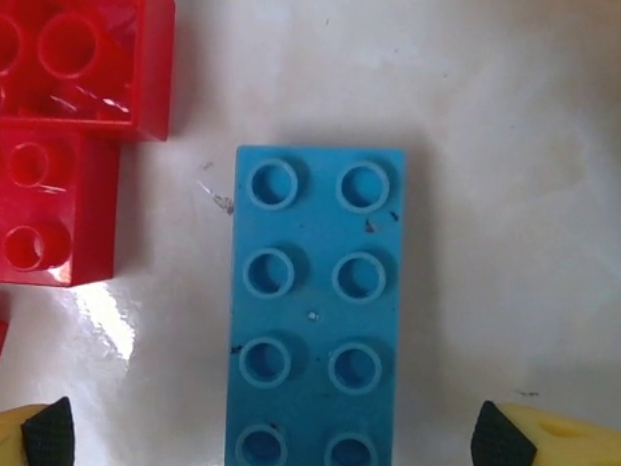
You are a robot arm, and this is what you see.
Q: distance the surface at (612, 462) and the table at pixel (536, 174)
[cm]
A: ~6.1cm
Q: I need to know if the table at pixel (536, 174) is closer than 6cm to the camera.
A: no
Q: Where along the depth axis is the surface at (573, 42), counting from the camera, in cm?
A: ~11.5cm
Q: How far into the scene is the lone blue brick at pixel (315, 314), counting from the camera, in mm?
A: ~99mm
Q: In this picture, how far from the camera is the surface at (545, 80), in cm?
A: ~11.5cm
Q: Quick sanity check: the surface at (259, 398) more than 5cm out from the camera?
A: yes
